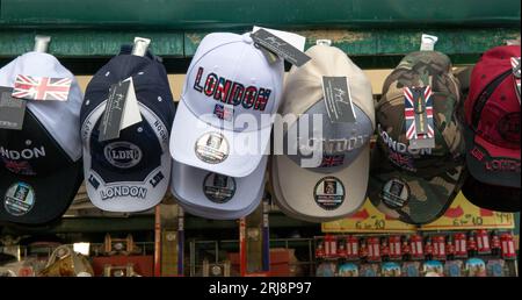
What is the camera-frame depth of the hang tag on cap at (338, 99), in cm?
164.7
